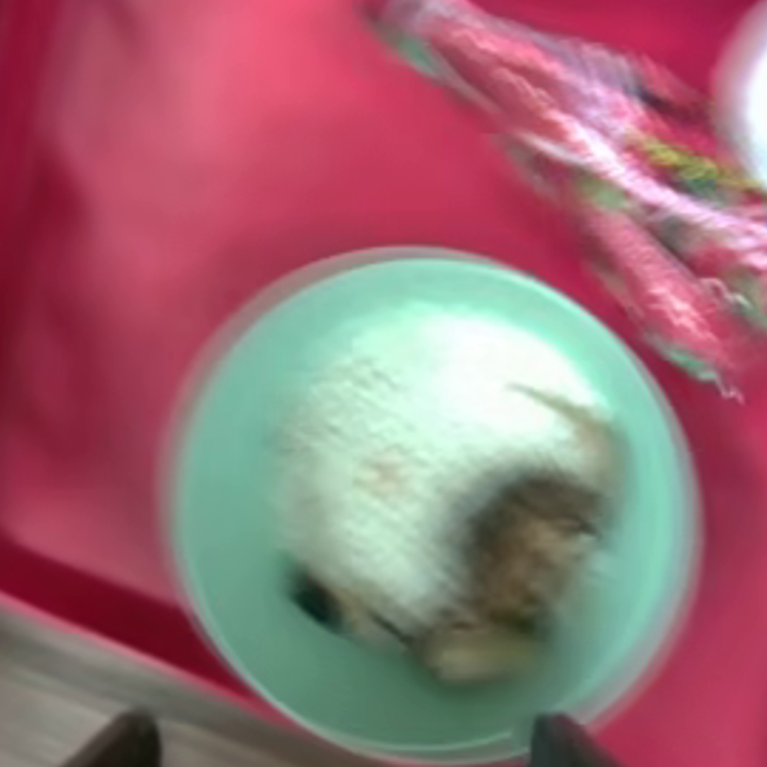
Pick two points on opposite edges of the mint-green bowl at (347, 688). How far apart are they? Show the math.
Actual size ≈ 12.6 cm
Opposite edges: (320, 734), (544, 287)
Size in pixels = √((544 - 320)² + (734 - 287)²) = 500 px
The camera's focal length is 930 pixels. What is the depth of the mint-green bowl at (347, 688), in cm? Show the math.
Distance = focal length × actual size / size in pixels = 930 × 12.6 / 500 = 23.4 cm
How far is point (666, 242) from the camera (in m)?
0.232
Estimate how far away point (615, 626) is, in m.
0.229
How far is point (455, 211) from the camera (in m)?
0.248
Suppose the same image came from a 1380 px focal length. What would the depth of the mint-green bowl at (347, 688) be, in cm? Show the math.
Distance = focal length × actual size / size in pixels = 1380 × 12.6 / 500 = 34.8 cm
